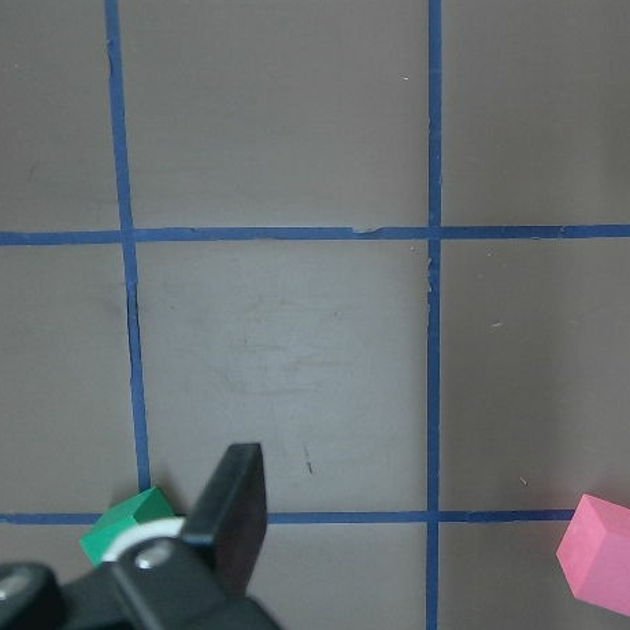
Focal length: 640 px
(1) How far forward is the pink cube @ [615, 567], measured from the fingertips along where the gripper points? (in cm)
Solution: 27.6
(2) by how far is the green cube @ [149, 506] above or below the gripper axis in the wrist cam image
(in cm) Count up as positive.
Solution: -19.4
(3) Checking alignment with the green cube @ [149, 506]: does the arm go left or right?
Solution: left
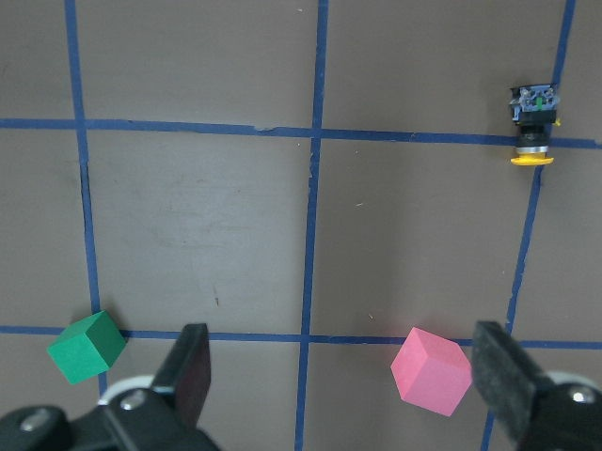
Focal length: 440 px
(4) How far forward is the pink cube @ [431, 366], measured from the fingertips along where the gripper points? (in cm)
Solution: 26.9
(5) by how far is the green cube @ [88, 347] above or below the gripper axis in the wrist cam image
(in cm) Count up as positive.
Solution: -14.8
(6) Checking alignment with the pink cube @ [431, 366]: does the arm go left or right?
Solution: right
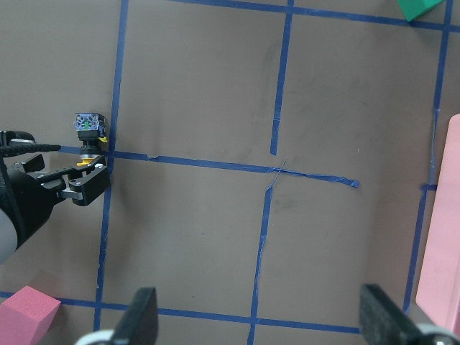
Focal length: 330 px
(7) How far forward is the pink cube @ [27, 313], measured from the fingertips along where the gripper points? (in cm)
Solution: 28.2
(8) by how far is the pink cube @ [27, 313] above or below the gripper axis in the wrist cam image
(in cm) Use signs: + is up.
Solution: -16.7
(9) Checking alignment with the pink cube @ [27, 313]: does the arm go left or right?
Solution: left
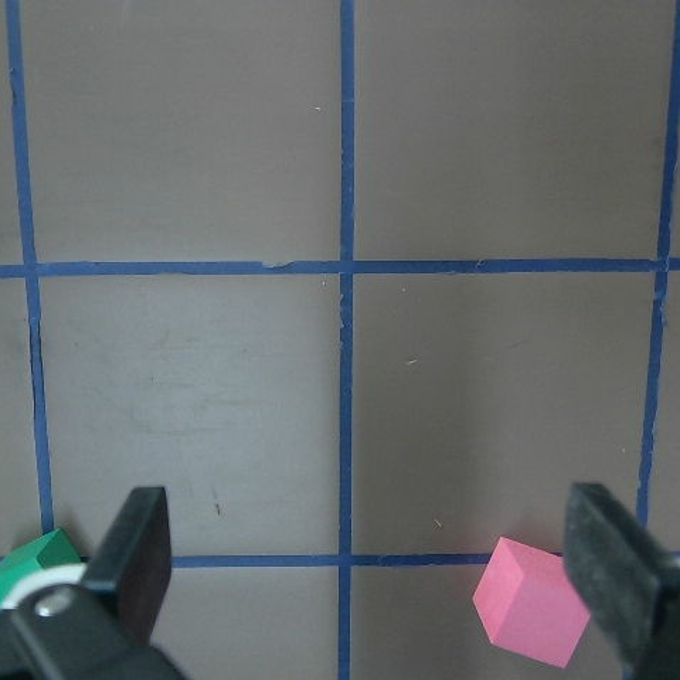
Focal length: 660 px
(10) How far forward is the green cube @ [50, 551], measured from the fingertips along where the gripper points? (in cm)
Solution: 30.7
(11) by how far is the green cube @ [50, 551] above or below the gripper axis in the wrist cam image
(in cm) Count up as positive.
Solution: -19.2
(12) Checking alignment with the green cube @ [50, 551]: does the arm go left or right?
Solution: left
